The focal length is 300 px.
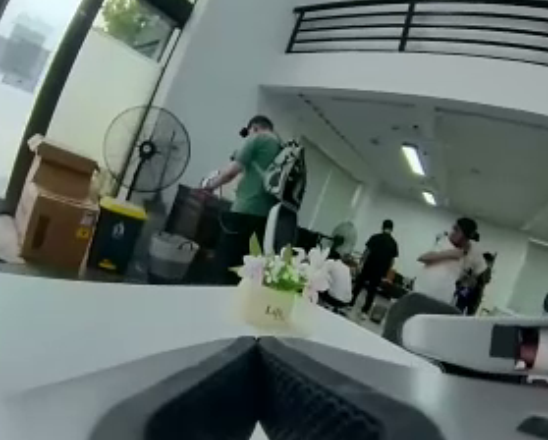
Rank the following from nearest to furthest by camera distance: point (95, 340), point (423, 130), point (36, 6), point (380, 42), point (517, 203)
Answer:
point (95, 340) → point (36, 6) → point (380, 42) → point (423, 130) → point (517, 203)

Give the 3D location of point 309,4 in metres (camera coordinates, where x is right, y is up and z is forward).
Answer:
(0.566, 3.179, 3.757)

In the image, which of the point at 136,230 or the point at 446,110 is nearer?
the point at 136,230

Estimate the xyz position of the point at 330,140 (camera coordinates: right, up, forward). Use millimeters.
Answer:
(1052, 1446, 5261)

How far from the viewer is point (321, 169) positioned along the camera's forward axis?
18.468ft

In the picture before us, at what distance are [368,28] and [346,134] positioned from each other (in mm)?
2235

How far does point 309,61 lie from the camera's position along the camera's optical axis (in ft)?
10.912

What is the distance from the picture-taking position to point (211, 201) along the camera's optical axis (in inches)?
107.68

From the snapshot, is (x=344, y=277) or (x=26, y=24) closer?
(x=26, y=24)

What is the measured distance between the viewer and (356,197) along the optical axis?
688.2cm

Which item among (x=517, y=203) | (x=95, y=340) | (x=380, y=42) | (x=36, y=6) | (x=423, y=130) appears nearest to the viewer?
(x=95, y=340)

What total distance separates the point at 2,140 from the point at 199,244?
2045 millimetres

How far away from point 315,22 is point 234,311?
4196 millimetres

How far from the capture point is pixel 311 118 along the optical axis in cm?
466.6

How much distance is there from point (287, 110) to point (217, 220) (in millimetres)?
2302

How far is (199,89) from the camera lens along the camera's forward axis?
9.897 ft

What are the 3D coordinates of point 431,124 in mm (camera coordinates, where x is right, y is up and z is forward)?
(1996, 1171, 3411)

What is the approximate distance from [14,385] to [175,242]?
2.204 meters

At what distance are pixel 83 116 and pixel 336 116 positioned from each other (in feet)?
12.004

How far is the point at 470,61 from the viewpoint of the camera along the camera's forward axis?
228.7cm

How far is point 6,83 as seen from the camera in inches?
71.47

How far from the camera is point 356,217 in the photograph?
23.213 feet
